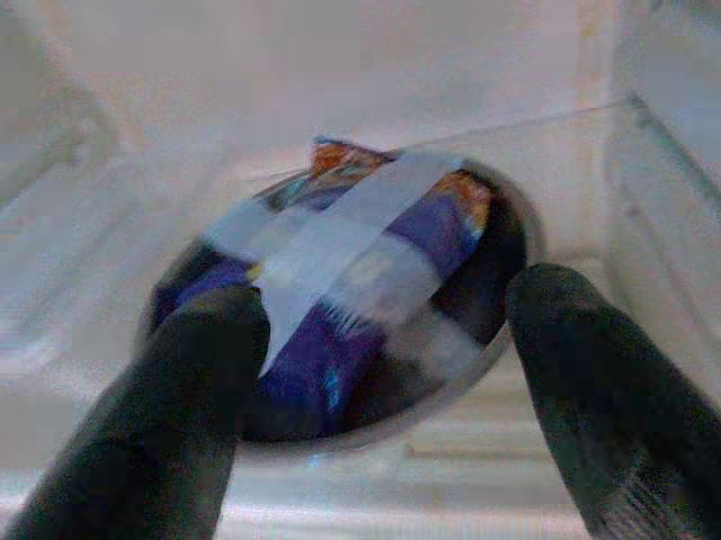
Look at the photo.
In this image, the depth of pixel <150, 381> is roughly 6.4cm.
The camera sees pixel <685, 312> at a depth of 19.8cm.
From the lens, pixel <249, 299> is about 9.2cm away.
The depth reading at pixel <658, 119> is 20.0cm.
